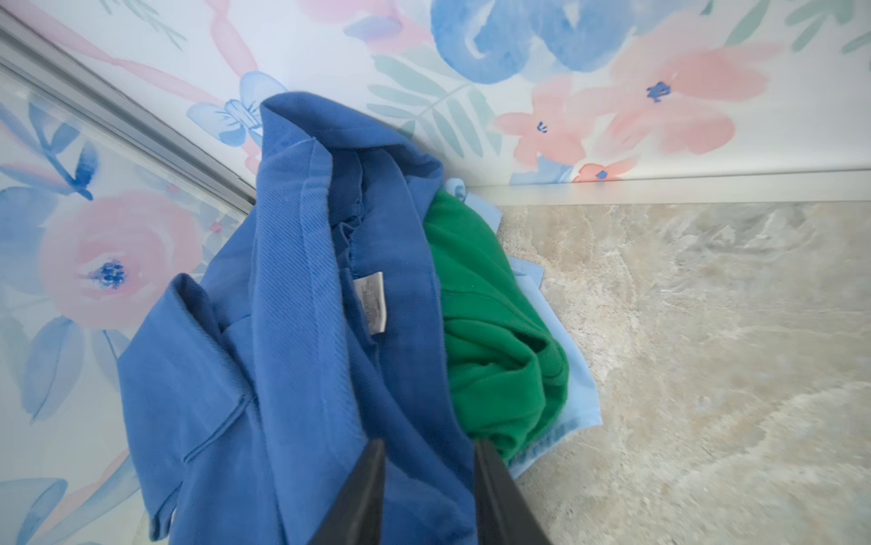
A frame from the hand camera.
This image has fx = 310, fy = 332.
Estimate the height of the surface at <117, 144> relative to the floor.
Its height is 12.1 centimetres.
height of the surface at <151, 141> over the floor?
Its height is 10.5 centimetres.
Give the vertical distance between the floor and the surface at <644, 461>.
It's 0.0 centimetres up.
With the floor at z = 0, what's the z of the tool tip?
The tips are 13.1 centimetres up.
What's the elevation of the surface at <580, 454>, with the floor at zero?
It's 0.0 centimetres up.
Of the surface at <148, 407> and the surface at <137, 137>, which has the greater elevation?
It's the surface at <137, 137>.
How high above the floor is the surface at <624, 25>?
Its height is 9.7 centimetres.
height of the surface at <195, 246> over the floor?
Its height is 1.9 centimetres.
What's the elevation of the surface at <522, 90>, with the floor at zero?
Its height is 7.1 centimetres.
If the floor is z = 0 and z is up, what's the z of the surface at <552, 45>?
It's 9.4 centimetres up.
